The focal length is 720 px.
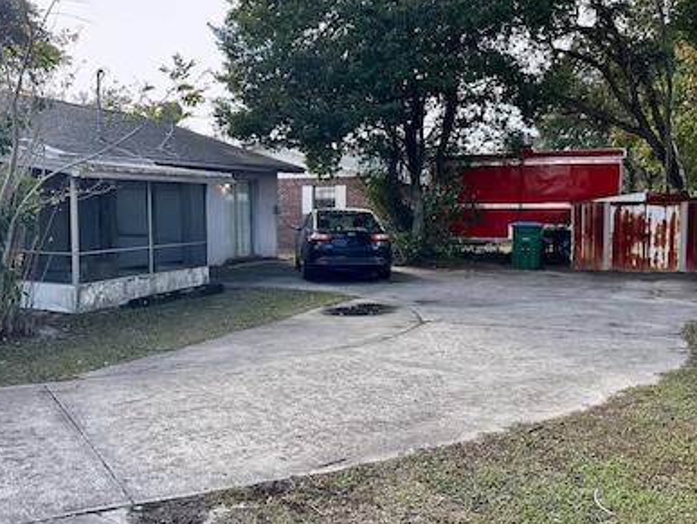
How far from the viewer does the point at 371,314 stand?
10.4 meters

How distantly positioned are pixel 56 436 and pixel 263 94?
13141mm

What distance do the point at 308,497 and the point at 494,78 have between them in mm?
15012

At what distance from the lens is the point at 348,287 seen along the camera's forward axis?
44.2 ft

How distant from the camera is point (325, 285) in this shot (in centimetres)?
1373

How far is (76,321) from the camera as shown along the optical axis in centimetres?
979

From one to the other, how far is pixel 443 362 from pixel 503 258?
39.6 feet

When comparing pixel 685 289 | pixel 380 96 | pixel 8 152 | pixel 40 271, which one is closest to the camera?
pixel 8 152

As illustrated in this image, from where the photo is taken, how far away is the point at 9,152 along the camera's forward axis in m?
8.39

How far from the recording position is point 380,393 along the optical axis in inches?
242

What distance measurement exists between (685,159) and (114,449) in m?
27.1

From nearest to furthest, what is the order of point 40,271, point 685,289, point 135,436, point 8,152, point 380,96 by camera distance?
point 135,436 < point 8,152 < point 40,271 < point 685,289 < point 380,96

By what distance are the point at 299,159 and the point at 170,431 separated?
75.0 ft

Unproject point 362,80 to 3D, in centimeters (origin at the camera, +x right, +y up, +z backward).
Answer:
(30, 404, -1619)

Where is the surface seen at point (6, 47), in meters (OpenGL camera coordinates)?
(-3.98, 2.49, -8.15)

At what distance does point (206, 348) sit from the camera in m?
7.99

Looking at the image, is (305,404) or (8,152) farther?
(8,152)

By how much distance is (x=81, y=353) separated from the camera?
7.72m

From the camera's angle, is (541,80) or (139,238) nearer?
(139,238)

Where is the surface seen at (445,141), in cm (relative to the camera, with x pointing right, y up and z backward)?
(241, 302, -1845)

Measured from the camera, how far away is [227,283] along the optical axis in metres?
14.2

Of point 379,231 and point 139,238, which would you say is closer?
point 139,238

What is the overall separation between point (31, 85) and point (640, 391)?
7.28 metres
